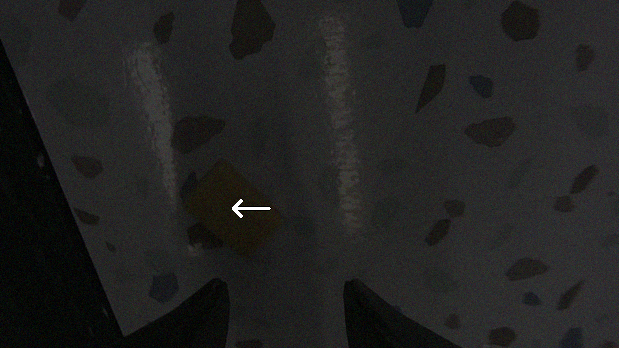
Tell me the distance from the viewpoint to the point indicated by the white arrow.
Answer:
approximately 15.3 cm
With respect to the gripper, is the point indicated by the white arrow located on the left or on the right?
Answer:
left
